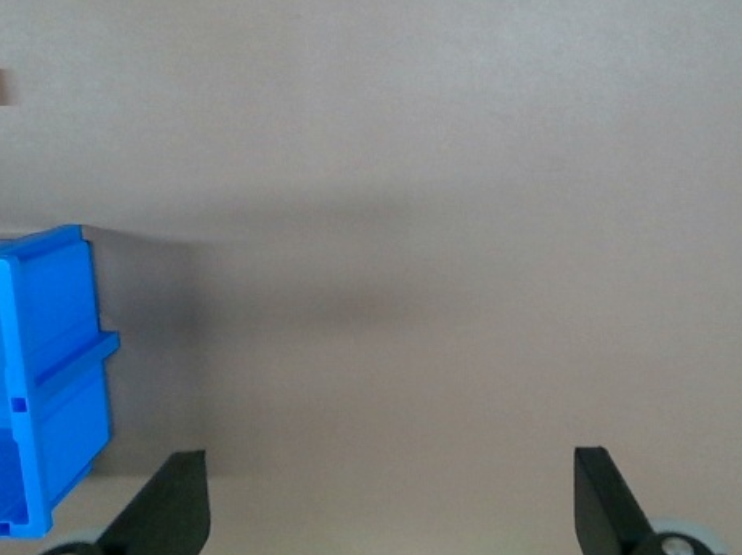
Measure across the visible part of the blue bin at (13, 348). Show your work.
True span ~ 25.2 cm
Edges: (16, 239), (16, 536)
Apparent span = 536 - 239 = 297 px
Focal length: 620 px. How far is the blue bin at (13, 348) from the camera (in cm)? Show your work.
Distance = focal length * true span / apparent span = 620 * 25.2 / 297 = 52.6 cm
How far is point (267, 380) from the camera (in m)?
0.660
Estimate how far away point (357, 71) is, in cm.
59.7
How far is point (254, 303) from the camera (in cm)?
64.3
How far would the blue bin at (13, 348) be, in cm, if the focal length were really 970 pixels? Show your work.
Distance = focal length * true span / apparent span = 970 * 25.2 / 297 = 82.3 cm
